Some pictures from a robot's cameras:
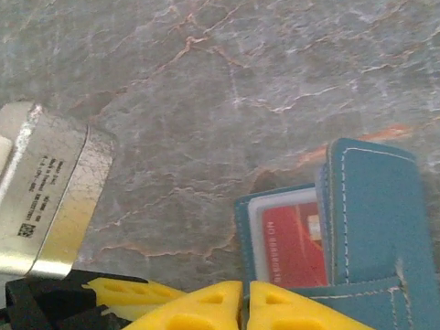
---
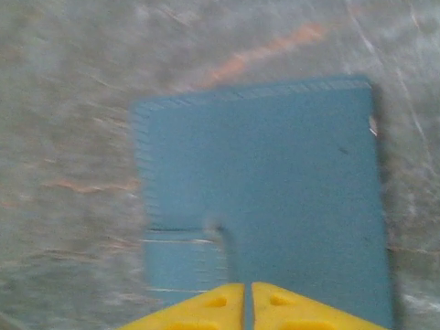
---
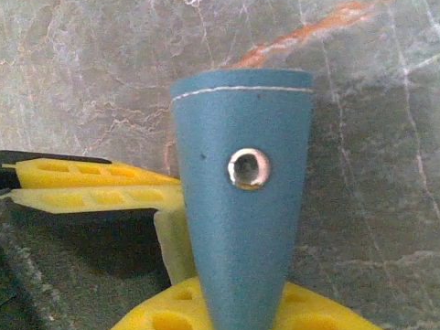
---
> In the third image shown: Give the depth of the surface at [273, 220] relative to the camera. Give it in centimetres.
6.1 cm
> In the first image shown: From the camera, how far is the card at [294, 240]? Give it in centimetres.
15.7 cm
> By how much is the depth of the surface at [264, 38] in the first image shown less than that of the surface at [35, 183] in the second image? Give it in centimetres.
4.1 cm
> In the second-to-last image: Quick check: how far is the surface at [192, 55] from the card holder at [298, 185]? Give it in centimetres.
7.6 cm
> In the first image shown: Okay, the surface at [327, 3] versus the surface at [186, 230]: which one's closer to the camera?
the surface at [327, 3]
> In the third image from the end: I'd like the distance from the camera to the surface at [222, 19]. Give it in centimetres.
21.1 cm
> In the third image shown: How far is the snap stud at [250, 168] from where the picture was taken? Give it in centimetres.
6.0 cm
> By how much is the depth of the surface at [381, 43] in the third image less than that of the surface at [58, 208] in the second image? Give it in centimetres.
14.2 cm
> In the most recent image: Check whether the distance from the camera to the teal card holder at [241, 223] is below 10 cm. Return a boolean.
true
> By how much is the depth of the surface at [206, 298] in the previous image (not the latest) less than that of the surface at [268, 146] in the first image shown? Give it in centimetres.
10.6 cm
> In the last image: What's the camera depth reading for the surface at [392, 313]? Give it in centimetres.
9.4 cm
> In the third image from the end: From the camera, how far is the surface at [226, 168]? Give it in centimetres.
19.9 cm
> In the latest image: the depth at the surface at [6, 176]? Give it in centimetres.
11.5 cm
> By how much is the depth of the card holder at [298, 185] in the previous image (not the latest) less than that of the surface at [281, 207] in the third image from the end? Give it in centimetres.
3.4 cm
